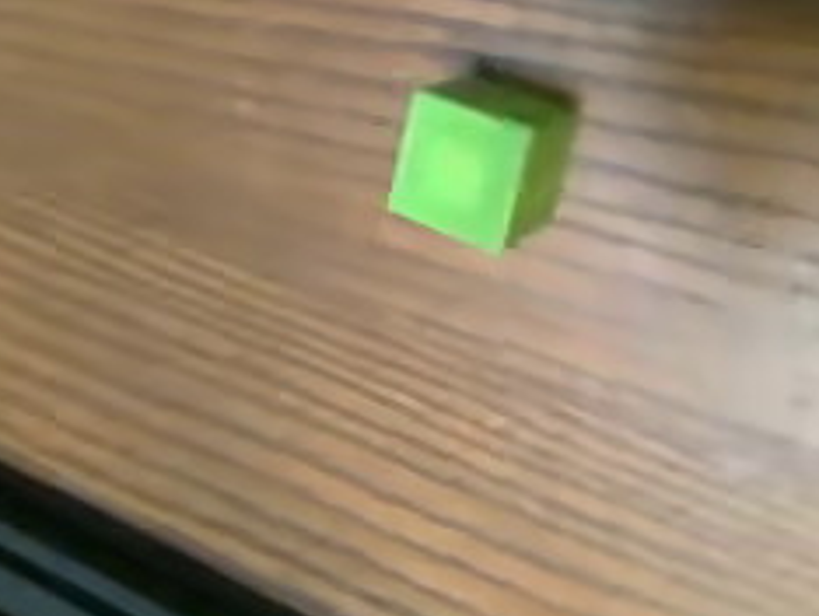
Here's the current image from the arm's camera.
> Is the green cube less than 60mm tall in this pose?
yes
